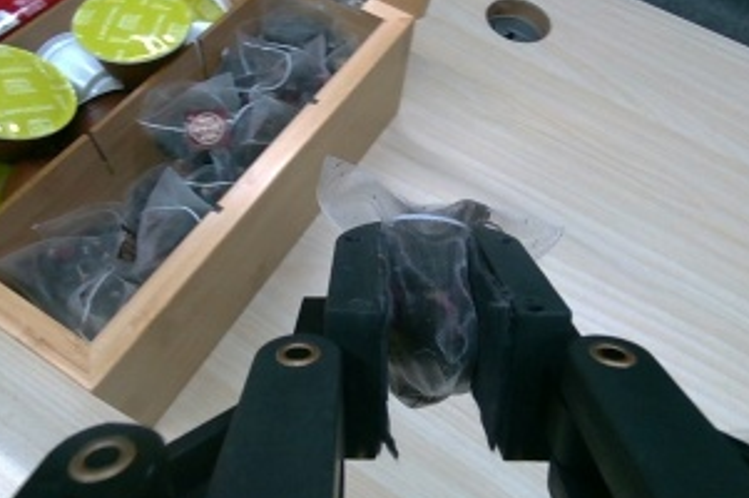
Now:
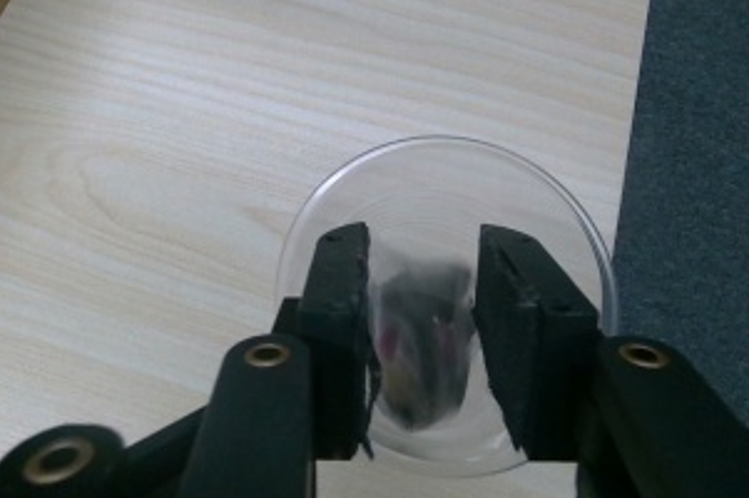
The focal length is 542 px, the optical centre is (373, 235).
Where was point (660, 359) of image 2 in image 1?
on the gripper
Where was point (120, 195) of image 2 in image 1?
hidden
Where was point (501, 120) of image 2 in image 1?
[714, 368]
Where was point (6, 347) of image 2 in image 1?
hidden
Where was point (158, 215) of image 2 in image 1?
hidden
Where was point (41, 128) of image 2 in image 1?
hidden
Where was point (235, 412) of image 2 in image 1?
on the gripper
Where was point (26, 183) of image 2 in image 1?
hidden
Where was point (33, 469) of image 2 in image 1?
on the gripper
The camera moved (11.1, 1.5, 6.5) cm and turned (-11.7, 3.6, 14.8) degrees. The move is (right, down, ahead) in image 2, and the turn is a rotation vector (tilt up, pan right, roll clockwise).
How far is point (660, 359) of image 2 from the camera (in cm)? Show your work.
In image 1: it moves with the camera, so can't triangulate
Depth ≈ 7.0 cm
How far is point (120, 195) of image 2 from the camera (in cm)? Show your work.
In image 1: hidden, so can't triangulate
Depth ≈ 21.3 cm
